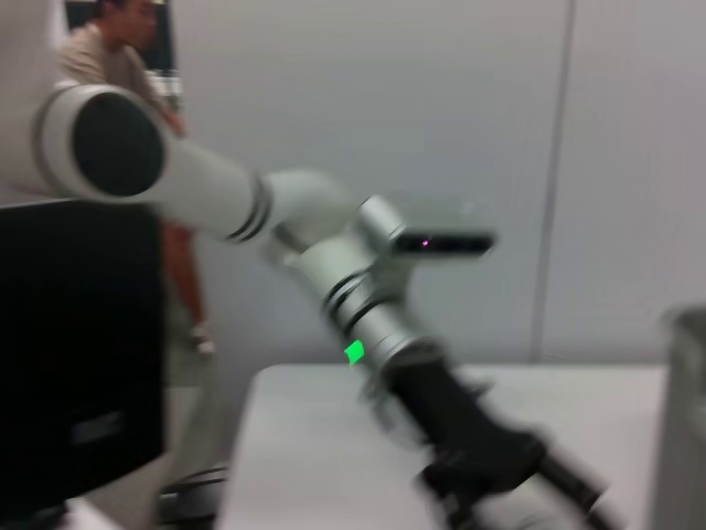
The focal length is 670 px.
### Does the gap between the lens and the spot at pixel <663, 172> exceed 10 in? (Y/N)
Y

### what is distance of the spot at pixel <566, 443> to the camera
The spot at pixel <566, 443> sits about 24.0 in away.

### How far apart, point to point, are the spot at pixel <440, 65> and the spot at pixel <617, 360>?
16.2 in or so.

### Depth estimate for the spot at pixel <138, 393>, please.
The spot at pixel <138, 393> sits about 27.9 in away.

